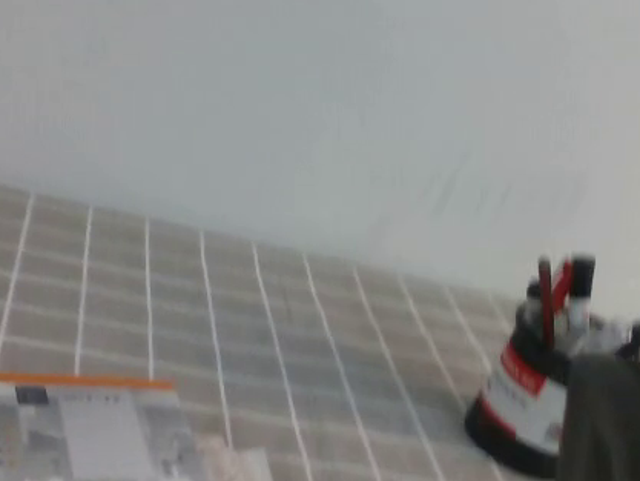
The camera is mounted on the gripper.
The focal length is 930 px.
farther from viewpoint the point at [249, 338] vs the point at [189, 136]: The point at [189, 136].
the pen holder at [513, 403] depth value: 0.630 metres.
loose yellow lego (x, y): No loose yellow lego visible.
